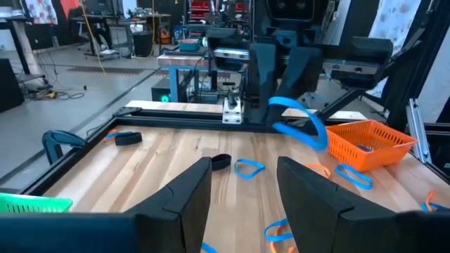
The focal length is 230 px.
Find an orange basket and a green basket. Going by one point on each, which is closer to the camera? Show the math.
Orange basket: pixel (370, 137), depth ≈ 55.0 cm
Green basket: pixel (16, 204), depth ≈ 29.2 cm
Depths: 29.2 < 55.0
Closer: green basket
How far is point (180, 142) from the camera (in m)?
0.542
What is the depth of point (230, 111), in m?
0.654
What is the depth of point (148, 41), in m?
5.459
